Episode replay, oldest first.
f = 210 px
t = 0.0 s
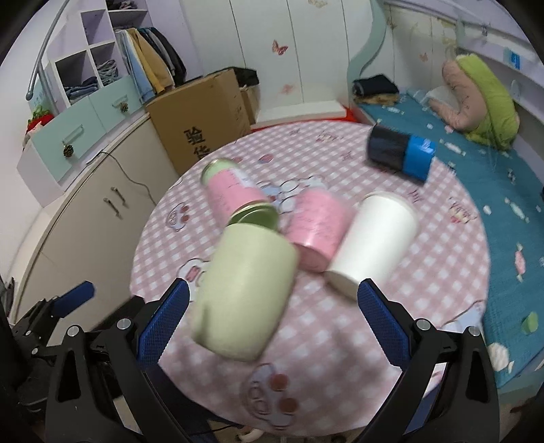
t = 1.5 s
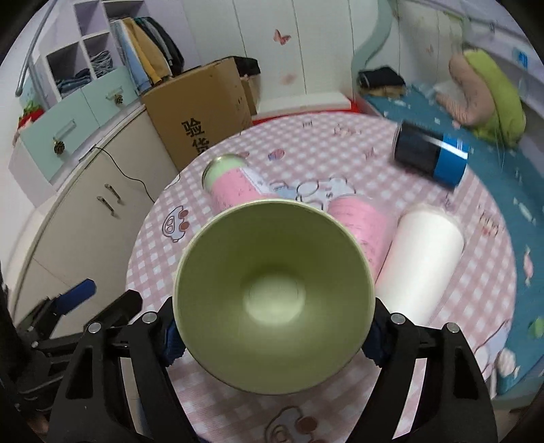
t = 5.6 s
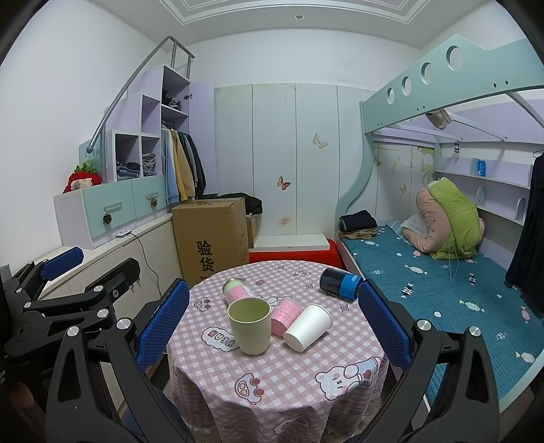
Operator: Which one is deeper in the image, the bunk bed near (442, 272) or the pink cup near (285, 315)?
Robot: The bunk bed.
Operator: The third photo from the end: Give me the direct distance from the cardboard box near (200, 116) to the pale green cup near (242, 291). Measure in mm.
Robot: 1019 mm.
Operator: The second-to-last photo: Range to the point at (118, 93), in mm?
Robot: 711 mm.
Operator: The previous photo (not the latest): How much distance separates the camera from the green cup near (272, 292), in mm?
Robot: 128 mm.
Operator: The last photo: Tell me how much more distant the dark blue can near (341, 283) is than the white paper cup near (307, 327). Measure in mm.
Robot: 148 mm.
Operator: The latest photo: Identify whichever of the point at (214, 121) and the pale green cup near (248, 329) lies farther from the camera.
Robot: The point at (214, 121).
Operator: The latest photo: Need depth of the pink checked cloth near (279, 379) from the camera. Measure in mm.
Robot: 298 mm.
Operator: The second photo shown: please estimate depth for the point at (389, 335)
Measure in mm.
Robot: 68 mm.
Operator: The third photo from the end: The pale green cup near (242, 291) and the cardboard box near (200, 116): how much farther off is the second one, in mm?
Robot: 772 mm.
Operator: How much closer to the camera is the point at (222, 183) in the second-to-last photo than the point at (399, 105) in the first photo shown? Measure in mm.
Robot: 923 mm.
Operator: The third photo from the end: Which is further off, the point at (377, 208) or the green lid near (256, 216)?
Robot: The green lid near (256, 216).
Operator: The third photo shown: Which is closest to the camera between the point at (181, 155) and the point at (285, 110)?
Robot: The point at (181, 155).
